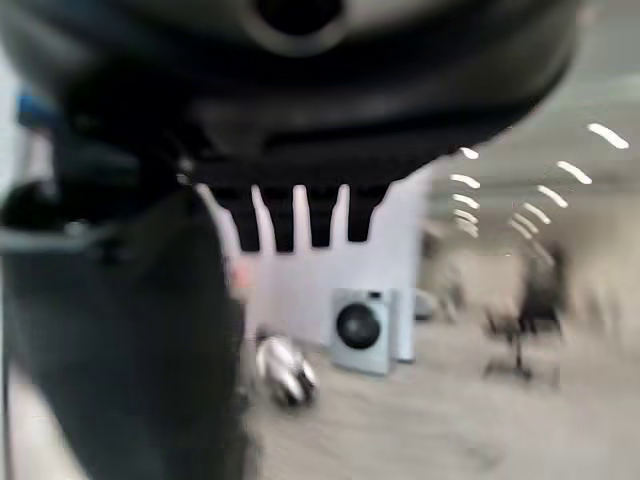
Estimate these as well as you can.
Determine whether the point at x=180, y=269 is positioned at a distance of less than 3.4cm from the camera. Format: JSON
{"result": false}
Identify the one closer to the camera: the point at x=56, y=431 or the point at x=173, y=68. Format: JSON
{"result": "point at x=173, y=68"}
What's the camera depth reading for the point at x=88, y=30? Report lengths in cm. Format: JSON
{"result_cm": 4.2}
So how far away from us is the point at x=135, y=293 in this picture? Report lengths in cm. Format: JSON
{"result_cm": 6.6}
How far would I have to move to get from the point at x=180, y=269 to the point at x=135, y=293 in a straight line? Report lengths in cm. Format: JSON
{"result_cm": 1.0}
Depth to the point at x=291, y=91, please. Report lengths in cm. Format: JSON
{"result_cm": 4.9}
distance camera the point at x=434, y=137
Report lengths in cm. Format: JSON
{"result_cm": 5.9}
